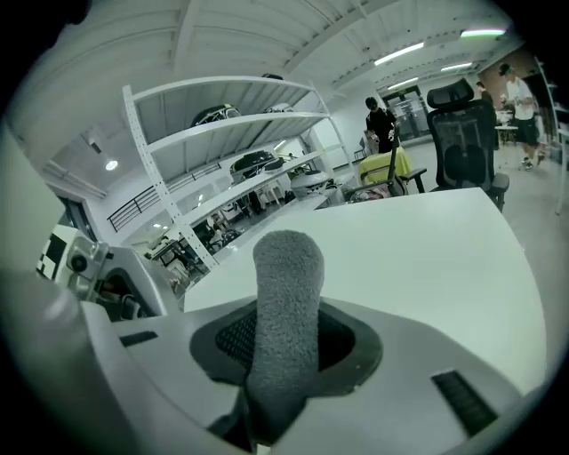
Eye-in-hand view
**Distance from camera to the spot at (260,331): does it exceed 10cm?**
no

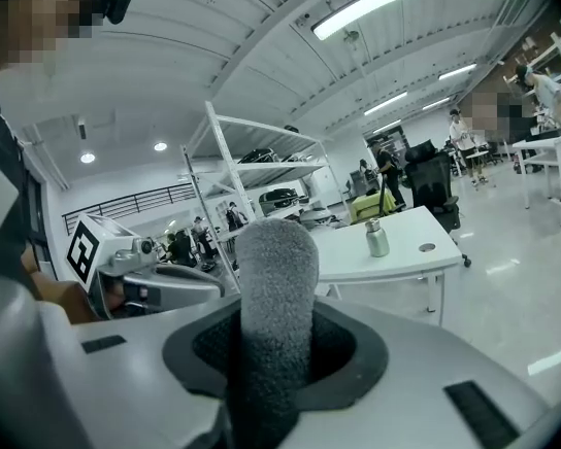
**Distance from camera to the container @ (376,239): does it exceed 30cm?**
yes

